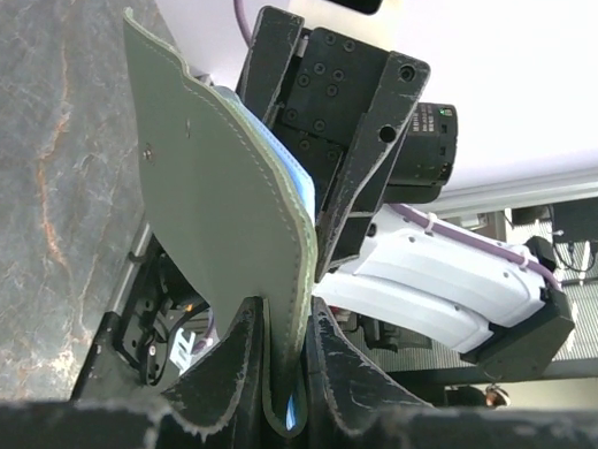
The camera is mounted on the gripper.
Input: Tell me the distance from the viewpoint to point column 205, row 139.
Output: Approximately 0.142m
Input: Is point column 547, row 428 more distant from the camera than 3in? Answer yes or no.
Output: No
